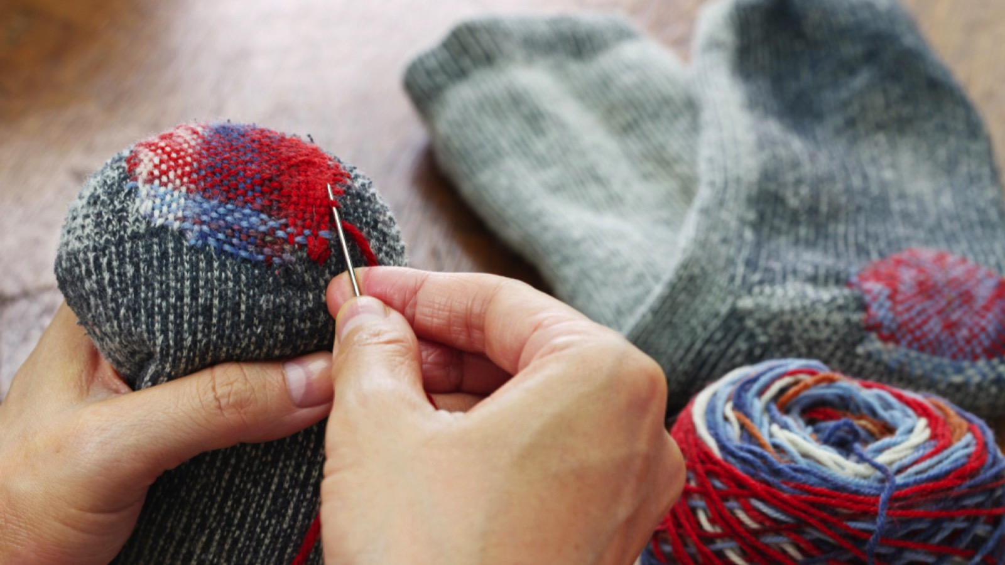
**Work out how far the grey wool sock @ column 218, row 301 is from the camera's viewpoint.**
Roughly 0.293 meters

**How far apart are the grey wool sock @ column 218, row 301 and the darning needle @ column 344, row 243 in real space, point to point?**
Roughly 0.036 meters

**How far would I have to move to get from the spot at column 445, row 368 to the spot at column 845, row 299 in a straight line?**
Roughly 0.177 meters

